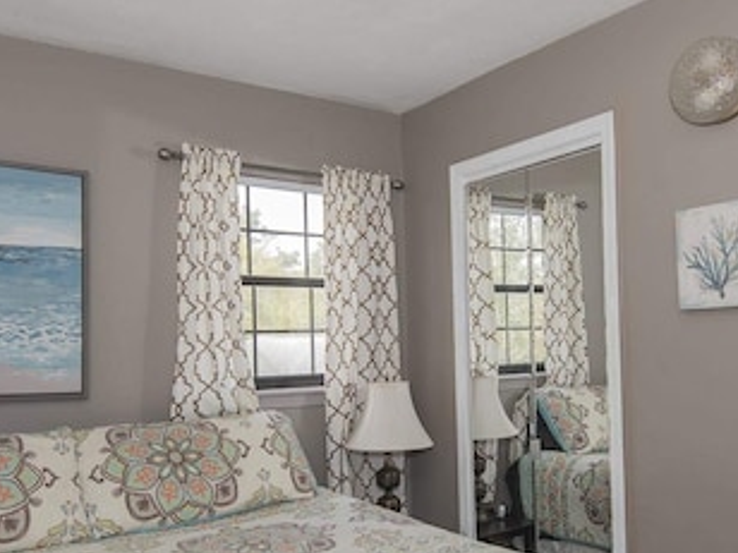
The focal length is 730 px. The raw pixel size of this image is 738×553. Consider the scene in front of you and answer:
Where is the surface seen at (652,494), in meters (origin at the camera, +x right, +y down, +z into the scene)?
(0.97, 0.74, 2.35)

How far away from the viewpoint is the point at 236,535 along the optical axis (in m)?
2.17

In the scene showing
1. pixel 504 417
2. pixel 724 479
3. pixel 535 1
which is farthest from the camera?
pixel 504 417

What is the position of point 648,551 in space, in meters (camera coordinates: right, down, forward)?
(0.95, 0.94, 2.34)

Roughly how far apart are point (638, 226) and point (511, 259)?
0.67 m

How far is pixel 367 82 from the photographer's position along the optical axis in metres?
3.33

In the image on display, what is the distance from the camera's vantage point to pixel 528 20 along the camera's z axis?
2707 mm

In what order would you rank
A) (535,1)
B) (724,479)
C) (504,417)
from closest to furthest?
(724,479), (535,1), (504,417)

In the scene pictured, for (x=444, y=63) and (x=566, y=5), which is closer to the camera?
(x=566, y=5)

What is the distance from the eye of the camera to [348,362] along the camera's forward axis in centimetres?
333

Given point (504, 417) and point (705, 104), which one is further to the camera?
point (504, 417)

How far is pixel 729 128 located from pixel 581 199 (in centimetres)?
63

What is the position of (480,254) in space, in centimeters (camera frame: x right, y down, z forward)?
(50, -8, 321)

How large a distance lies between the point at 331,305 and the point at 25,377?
1280 millimetres

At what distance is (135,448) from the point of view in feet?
8.02

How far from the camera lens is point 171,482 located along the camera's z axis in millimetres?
2396

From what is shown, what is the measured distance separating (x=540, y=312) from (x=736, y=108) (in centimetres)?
104

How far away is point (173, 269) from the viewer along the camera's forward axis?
10.0 ft

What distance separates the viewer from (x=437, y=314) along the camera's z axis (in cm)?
345

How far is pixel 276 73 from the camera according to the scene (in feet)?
10.5

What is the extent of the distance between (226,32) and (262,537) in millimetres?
1817

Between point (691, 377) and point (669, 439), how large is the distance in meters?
0.22

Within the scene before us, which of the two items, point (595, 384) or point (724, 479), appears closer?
point (724, 479)
